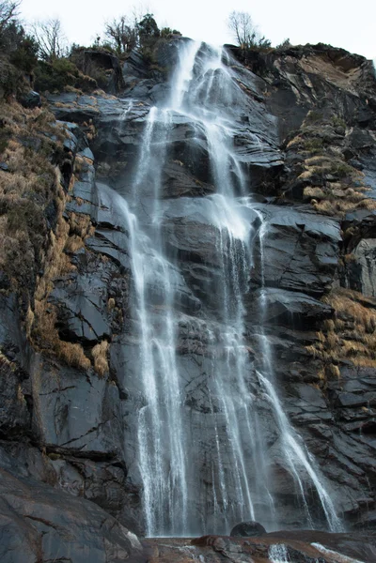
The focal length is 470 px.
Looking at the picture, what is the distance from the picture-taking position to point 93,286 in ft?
48.3

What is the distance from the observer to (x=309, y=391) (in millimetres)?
16891

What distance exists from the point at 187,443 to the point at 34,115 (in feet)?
46.3

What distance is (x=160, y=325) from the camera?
16.6 meters

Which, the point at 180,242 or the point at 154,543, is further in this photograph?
the point at 180,242

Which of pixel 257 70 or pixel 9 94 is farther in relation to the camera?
pixel 257 70

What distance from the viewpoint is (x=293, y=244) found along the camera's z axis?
20.8 metres

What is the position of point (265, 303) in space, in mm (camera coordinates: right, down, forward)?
(3075, 876, 18812)

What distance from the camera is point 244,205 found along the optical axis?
23.6m

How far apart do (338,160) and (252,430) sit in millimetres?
18124

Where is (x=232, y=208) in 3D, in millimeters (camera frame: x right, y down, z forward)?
(2158, -3522, 22938)

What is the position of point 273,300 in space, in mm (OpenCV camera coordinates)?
(3364, 762, 18766)

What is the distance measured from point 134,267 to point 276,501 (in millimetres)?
9240

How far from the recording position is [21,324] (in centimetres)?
1108

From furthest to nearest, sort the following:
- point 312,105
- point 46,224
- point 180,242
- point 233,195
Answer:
point 312,105, point 233,195, point 180,242, point 46,224

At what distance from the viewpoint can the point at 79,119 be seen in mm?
24438

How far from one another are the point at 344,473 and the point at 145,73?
3052 centimetres

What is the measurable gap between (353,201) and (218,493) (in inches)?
647

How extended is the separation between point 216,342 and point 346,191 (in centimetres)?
1237

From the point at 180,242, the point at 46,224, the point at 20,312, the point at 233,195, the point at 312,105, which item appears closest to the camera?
the point at 20,312

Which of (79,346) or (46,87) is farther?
(46,87)

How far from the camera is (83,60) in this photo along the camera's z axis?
31500 mm

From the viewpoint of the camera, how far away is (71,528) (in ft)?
23.7
